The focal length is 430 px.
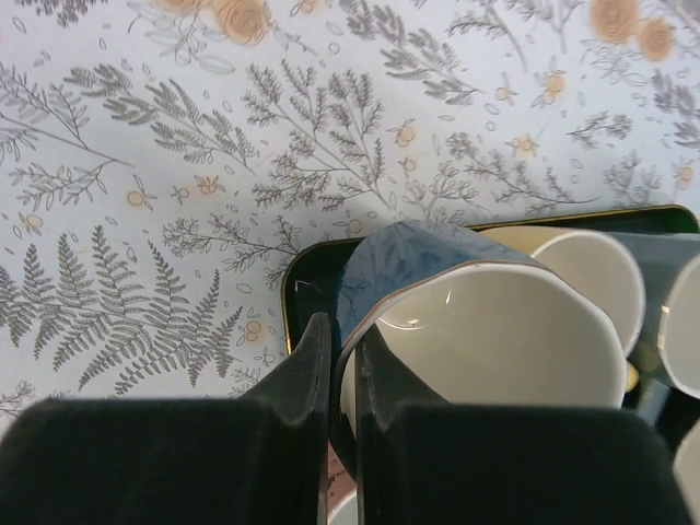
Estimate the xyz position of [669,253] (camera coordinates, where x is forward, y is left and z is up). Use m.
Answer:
(0.215, -0.162, 0.007)

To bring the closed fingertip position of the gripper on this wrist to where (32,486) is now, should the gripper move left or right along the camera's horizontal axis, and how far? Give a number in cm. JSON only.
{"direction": "left", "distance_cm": 2.1}

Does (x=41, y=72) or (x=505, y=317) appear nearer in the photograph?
(x=505, y=317)

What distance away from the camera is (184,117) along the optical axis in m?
0.250

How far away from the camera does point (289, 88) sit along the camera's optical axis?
0.854 ft

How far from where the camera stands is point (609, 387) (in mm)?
141

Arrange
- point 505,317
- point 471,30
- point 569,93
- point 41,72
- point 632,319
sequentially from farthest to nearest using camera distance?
point 569,93 → point 471,30 → point 41,72 → point 632,319 → point 505,317

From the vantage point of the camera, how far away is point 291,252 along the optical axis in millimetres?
278

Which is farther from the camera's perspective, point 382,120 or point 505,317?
point 382,120

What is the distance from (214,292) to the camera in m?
0.271

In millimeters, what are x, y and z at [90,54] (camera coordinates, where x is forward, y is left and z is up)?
(234, 144, 118)

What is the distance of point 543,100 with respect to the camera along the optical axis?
298 mm

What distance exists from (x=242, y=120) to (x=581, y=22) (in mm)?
243

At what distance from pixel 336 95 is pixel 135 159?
126 millimetres

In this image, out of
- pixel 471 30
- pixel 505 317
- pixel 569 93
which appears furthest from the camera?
pixel 569 93

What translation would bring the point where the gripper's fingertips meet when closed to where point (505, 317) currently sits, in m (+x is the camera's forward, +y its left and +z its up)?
(0.015, -0.061, 0.000)

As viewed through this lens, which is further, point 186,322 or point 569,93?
point 569,93

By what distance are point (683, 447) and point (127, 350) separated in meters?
0.320

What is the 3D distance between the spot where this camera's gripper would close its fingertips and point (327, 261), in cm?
12.4

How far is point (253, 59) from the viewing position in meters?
0.253

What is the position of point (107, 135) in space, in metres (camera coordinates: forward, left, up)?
(0.243, 0.139, 0.076)

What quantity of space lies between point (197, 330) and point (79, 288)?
72 millimetres

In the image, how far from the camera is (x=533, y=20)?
0.287 metres

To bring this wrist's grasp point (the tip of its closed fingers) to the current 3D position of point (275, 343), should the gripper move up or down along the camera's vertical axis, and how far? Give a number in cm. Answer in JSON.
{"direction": "down", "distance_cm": 3.2}

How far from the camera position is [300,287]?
0.276 metres

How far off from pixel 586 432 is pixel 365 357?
7.1 cm

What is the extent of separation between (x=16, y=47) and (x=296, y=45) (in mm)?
149
